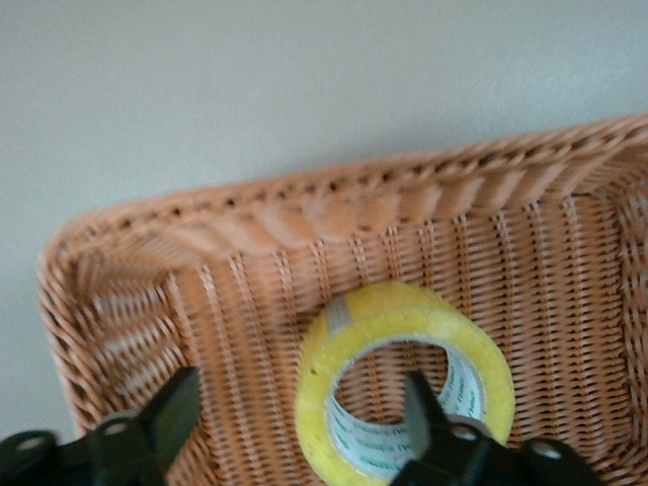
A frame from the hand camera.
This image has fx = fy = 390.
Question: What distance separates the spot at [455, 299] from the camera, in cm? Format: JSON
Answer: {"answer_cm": 24.3}

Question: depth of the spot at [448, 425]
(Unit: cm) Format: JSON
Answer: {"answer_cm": 11.1}

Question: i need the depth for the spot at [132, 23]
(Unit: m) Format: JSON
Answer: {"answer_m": 0.221}

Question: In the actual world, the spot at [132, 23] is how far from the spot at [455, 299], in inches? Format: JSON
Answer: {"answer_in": 9.8}

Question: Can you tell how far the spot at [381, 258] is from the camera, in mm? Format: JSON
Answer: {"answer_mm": 238}

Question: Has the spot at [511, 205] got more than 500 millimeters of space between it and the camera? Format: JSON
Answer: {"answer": false}

